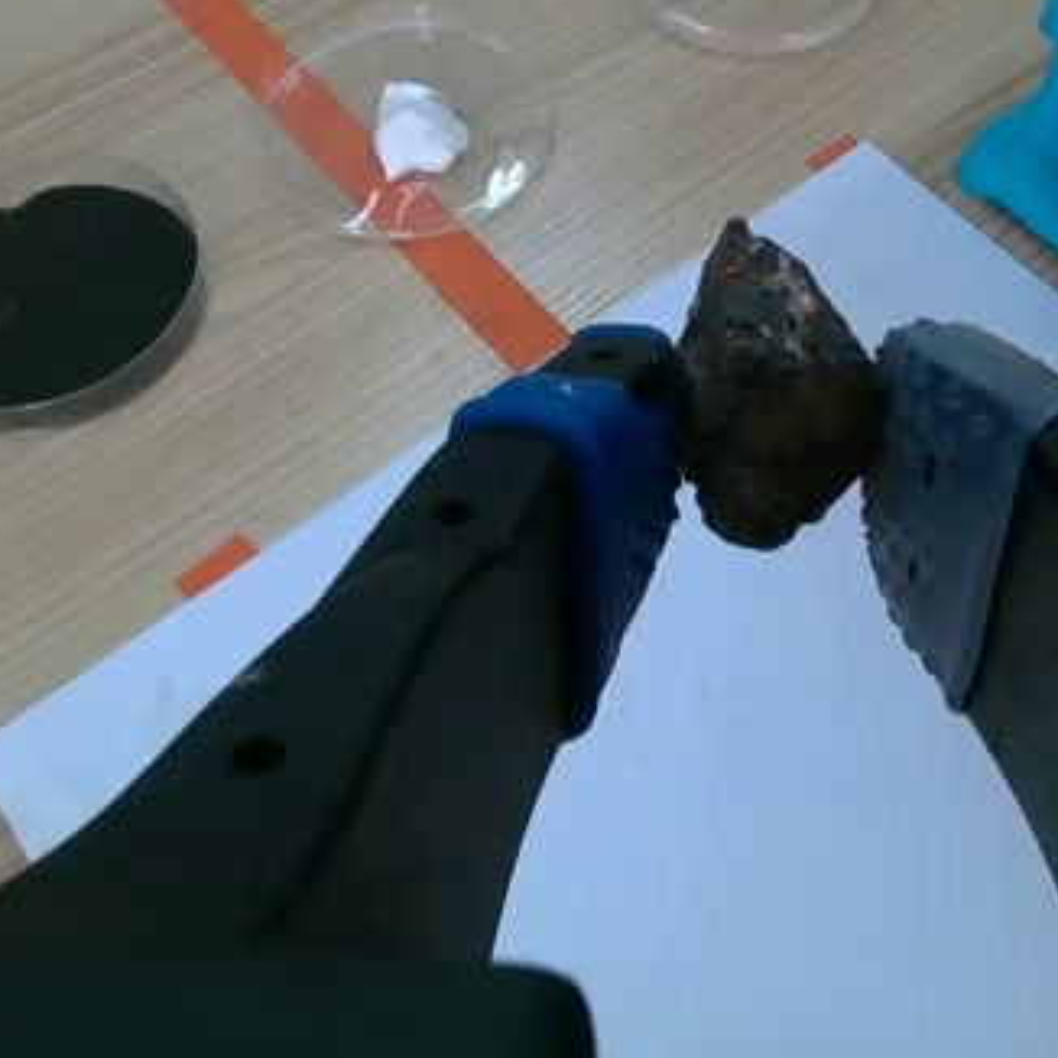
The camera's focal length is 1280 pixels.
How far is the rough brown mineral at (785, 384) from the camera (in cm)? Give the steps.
Real size ~ 2.2 cm
Edge pixels: (686, 384), (881, 384)
Size in the image = 881 - 686 = 195 px
Depth = focal length * real size / size in the image = 1280 * 2.2 / 195 = 14.4 cm
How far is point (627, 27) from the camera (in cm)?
41.5
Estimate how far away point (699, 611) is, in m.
0.306
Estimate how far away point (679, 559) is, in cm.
31.3
